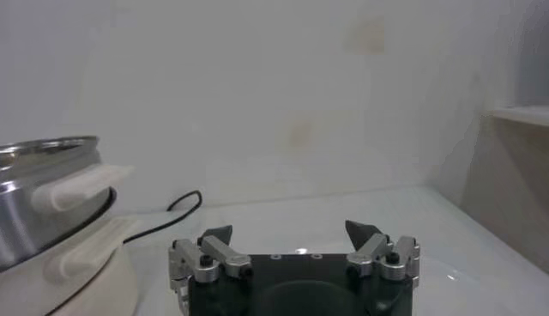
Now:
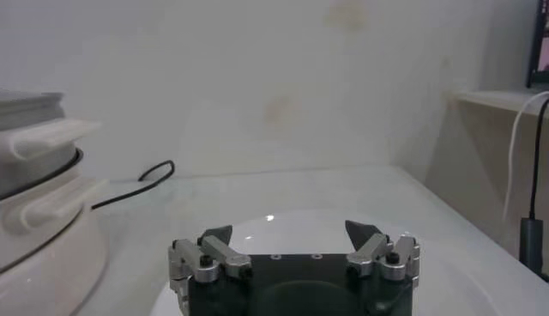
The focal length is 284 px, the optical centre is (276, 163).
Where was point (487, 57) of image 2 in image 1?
[522, 71]
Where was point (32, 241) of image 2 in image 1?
[69, 288]
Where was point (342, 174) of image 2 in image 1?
[371, 200]
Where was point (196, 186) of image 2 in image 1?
[223, 216]
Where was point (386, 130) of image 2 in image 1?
[415, 152]
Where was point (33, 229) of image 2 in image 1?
[70, 278]
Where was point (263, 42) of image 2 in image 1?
[285, 71]
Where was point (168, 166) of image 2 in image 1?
[195, 196]
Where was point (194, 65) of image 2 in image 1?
[218, 97]
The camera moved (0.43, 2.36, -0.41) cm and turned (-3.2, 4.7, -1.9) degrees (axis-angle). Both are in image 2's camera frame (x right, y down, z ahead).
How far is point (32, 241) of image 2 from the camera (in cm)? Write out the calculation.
Match in image 1: (69, 288)
Lens distortion: small
With the camera's turn undone = (69, 288) rotated by (3.2, -4.7, 1.9) degrees = (32, 270)
Shift in y = 270 − 241 = 29 px
Pixels from centre = 270 − 163 = 107 px
Depth = (focal length × move down − pixels from centre × move ahead) ÷ shift = (284 × 2.36 − 107 × (-0.41)) ÷ 29 = (670.24 − (-43.87)) ÷ 29 = 714.11 ÷ 29 = 24.6 cm
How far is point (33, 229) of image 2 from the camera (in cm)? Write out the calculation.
Match in image 1: (70, 278)
Lens distortion: small
With the camera's turn undone = (70, 278) rotated by (3.2, -4.7, 1.9) degrees = (33, 259)
Shift in y = 259 − 229 = 30 px
Pixels from centre = 259 − 163 = 96 px
Depth = (focal length × move down − pixels from centre × move ahead) ÷ shift = (284 × 2.36 − 96 × (-0.41)) ÷ 30 = (670.24 − (-39.36)) ÷ 30 = 709.6 ÷ 30 = 23.7 cm
